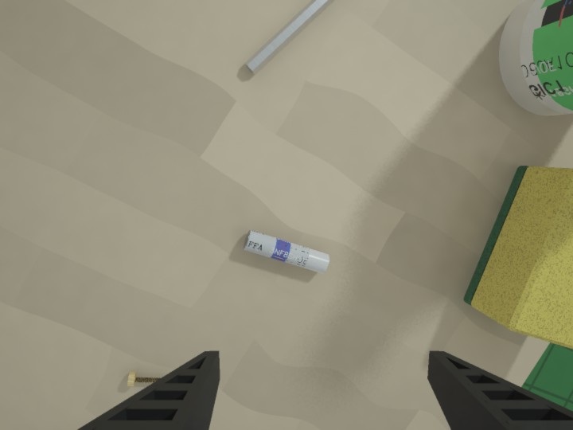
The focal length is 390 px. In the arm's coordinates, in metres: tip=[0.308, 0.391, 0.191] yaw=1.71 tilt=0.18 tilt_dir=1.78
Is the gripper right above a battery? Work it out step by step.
Battery: at (286, 252)
Spot straight below the gripper: (271, 259)
Gap right in the picture ≈ 0.006 m
Gap up in the picture ≈ 0.007 m
Picture right, in the arm's axes = (cos(yaw), sin(yaw)) = (cos(1.71), sin(1.71)) = (-0.139, 0.990)
Picture up, in the arm's axes = (-sin(yaw), cos(yaw)) = (-0.990, -0.139)
Move = gap right × picture right + gap up × picture up = 0.006 × (-0.139, 0.990) + 0.007 × (-0.990, -0.139) = (-0.008, 0.005) m
New position = tip + move = (0.308, 0.391) + (-0.008, 0.005) = (0.300, 0.396) m
Distance to move = √((-0.008)² + 0.005²) = 0.009 m
Lined up (within 0.02 m)? 0.009 < 0.02, so yes
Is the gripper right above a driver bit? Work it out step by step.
Driver bit: at (286, 34)
Spot straight below the gripper: (271, 259)
Gap right in the picture ≈ 0.007 m
Gap up in the picture ≈ 0.111 m
Picture right, in the arm's axes = (cos(yaw), sin(yaw)) = (cos(1.71), sin(1.71)) = (-0.139, 0.990)
Picture up, in the arm's axes = (-sin(yaw), cos(yaw)) = (-0.990, -0.139)
Move = gap right × picture right + gap up × picture up = 0.007 × (-0.139, 0.990) + 0.111 × (-0.990, -0.139) = (-0.111, -0.008) m
New position = tip + move = (0.308, 0.391) + (-0.111, -0.008) = (0.197, 0.383) m
Distance to move = √((-0.111)² + (-0.008)²) = 0.111 m
Lined up (within 0.02 m)? 0.111 ≥ 0.02, so no
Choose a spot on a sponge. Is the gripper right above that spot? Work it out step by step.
Sponge: at (530, 258)
Spot straight below the gripper: (271, 259)
Gap right in the picture ≈ 0.126 m
Gap up in the picture ≈ 0.004 m
Picture right, in the arm's axes = (cos(yaw), sin(yaw)) = (cos(1.71), sin(1.71)) = (-0.139, 0.990)
Picture up, in the arm's axes = (-sin(yaw), cos(yaw)) = (-0.990, -0.139)
Move = gap right × picture right + gap up × picture up = 0.126 × (-0.139, 0.990) + 0.004 × (-0.990, -0.139) = (-0.021, 0.124) m
New position = tip + move = (0.308, 0.391) + (-0.021, 0.124) = (0.287, 0.515) m
Distance to move = √((-0.021)² + 0.124²) = 0.126 m
Lined up (within 0.02 m)? 0.126 ≥ 0.02, so no
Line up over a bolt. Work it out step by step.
Bolt: at (139, 379)
Spot straight below the gripper: (271, 259)
Gap right in the picture ≈ -0.070 m
Gap up in the picture ≈ -0.058 m
Picture right, in the arm's axes = (cos(yaw), sin(yaw)) = (cos(1.71), sin(1.71)) = (-0.139, 0.990)
Picture up, in the arm's axes = (-sin(yaw), cos(yaw)) = (-0.990, -0.139)
Move = gap right × picture right + gap up × picture up = -0.070 × (-0.139, 0.990) + (-0.058) × (-0.990, -0.139) = (0.067, -0.061) m
New position = tip + move = (0.308, 0.391) + (0.067, -0.061) = (0.375, 0.330) m
Distance to move = √(0.067² + (-0.061)²) = 0.091 m
Already lined up (within 0.02 m)? 0.091 ≥ 0.02, so no
